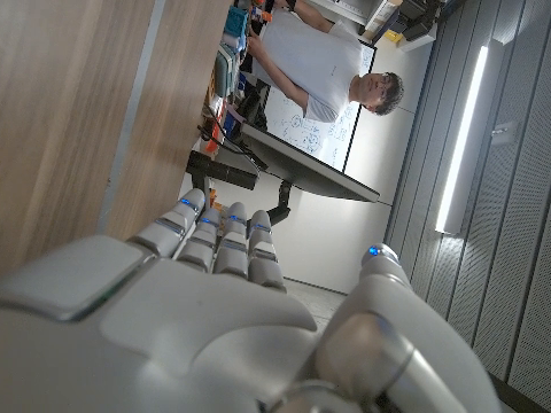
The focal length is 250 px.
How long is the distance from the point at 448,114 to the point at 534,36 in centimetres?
60.8

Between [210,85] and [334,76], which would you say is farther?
[334,76]

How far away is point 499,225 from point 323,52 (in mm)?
1340

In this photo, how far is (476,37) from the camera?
196.5 cm

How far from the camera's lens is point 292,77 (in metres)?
1.381

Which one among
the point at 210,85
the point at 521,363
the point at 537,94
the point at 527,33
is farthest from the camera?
the point at 527,33

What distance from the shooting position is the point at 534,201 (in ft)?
4.208

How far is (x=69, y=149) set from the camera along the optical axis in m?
0.181

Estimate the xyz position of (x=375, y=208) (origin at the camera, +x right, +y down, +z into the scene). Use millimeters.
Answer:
(980, 18, 2436)

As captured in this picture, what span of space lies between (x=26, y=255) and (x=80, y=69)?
11.7cm

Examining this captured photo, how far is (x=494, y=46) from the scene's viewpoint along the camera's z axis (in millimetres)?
1660

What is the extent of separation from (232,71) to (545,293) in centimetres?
160.4

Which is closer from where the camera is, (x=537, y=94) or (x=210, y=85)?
(x=210, y=85)

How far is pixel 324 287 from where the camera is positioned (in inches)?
94.49

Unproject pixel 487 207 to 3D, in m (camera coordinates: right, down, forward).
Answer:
(1.297, 0.005, 1.514)

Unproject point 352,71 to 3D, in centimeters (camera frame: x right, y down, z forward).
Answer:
(42.8, -68.2, 139.9)

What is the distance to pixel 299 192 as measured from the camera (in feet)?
7.761

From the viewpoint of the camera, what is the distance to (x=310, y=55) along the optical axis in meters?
1.342

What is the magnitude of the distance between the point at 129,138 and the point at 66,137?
0.083 meters

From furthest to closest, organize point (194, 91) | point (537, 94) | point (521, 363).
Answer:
point (537, 94)
point (521, 363)
point (194, 91)

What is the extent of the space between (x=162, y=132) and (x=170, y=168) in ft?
0.244

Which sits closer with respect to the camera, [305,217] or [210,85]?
[210,85]

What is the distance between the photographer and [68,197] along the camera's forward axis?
7.55 inches
